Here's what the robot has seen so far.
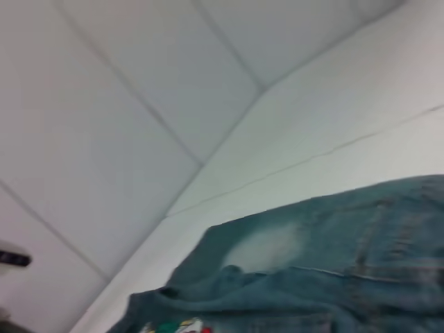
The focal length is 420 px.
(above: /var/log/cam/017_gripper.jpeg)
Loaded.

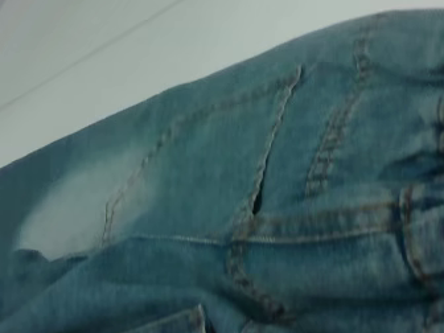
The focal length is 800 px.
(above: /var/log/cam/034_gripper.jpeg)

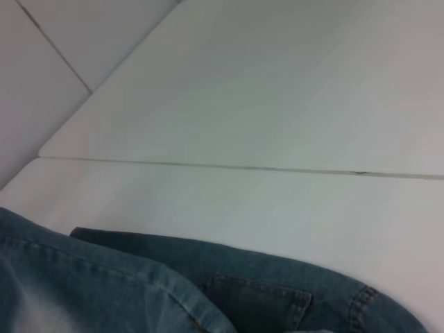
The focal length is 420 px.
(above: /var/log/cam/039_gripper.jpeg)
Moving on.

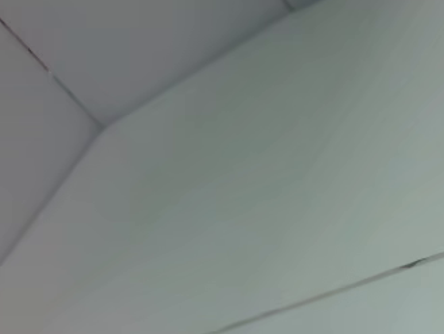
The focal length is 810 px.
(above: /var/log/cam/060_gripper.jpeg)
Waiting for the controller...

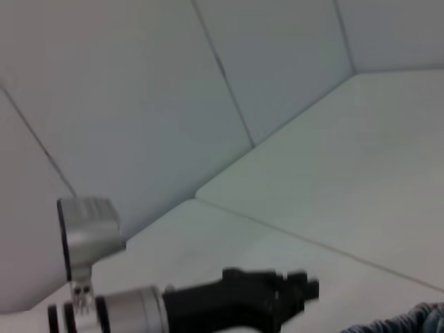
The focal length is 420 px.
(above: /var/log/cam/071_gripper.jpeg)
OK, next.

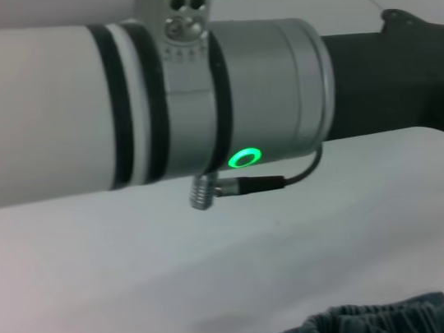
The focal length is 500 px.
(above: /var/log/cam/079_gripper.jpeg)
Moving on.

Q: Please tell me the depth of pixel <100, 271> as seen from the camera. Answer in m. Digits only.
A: 0.372
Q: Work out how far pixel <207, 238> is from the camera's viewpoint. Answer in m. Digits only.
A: 0.379
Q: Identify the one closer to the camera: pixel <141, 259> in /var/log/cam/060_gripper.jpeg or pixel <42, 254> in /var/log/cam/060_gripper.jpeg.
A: pixel <141, 259> in /var/log/cam/060_gripper.jpeg
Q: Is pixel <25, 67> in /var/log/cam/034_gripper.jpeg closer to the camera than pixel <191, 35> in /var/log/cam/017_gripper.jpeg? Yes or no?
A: Yes.
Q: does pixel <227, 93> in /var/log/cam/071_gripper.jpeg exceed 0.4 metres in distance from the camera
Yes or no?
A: Yes.
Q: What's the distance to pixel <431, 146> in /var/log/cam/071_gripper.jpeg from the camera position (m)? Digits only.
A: 0.696
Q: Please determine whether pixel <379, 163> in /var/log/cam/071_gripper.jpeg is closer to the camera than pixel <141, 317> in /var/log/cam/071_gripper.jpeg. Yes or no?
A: No.
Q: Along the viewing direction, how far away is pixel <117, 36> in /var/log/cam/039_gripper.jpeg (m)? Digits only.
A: 1.003
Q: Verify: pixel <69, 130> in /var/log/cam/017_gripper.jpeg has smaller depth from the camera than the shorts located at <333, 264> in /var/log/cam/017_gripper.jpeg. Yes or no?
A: No.
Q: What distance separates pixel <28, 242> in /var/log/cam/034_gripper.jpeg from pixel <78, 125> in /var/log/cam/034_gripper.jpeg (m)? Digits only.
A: 0.112
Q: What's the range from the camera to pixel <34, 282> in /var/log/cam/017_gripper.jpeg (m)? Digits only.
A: 0.875
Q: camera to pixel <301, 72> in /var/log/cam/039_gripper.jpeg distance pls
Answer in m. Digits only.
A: 0.615
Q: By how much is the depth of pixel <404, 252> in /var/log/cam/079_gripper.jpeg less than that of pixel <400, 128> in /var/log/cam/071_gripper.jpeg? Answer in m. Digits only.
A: 0.436
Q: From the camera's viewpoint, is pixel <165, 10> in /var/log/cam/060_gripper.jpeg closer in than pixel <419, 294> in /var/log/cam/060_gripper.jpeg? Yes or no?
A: No.
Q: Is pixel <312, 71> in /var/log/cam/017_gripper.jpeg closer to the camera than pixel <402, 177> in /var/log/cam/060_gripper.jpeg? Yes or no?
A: No.
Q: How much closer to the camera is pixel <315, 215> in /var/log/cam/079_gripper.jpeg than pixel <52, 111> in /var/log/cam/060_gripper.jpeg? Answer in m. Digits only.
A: 0.835
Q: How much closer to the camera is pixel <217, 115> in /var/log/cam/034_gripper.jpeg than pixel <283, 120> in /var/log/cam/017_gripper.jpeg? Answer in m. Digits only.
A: 0.501
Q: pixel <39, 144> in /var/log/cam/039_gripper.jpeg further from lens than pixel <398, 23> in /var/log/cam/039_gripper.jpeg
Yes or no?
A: Yes.
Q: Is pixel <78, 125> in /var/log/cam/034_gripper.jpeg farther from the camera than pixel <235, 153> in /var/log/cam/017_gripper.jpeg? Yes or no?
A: No.
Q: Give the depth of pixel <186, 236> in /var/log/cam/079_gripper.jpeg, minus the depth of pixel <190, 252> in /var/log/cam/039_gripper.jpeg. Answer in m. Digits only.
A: -0.071
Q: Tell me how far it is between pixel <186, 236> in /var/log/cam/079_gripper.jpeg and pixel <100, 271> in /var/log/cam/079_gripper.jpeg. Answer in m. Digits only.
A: 0.067
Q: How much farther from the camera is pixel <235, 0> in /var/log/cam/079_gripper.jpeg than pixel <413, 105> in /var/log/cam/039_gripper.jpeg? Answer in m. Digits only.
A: 0.149
